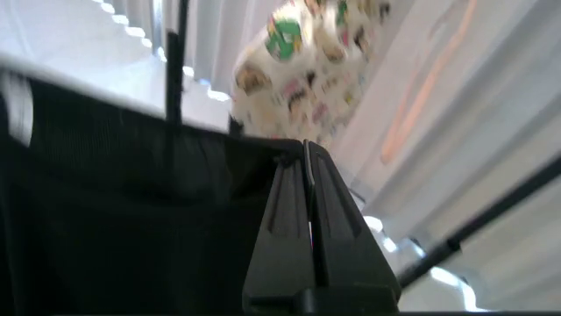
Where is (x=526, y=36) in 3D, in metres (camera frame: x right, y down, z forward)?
(0.660, -0.320, 0.740)

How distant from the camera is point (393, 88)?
1.089 metres

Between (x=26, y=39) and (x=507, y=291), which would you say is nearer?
(x=507, y=291)

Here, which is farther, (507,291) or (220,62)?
(220,62)

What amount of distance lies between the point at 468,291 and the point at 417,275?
0.972 meters

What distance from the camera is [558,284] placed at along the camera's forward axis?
3.148 feet

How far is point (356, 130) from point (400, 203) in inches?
14.63

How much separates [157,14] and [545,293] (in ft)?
7.325

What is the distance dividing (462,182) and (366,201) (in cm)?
43.8

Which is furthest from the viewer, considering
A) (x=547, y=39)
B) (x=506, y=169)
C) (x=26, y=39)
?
(x=26, y=39)

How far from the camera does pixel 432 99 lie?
100.3cm

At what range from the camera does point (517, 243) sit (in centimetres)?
100.7

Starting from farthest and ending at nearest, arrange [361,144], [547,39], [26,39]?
[26,39] > [361,144] > [547,39]

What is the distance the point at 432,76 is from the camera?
973 mm

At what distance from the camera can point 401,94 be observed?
1.078 meters

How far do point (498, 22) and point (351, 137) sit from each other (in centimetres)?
66.5

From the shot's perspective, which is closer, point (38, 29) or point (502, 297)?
point (502, 297)

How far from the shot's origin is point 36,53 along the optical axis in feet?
5.135

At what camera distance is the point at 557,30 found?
0.703 metres

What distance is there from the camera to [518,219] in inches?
38.19

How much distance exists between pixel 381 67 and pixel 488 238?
0.767 meters

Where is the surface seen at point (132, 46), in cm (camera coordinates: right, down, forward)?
(-92.5, -71.7, 181.8)

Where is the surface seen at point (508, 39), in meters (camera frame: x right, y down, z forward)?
(0.632, -0.323, 0.762)
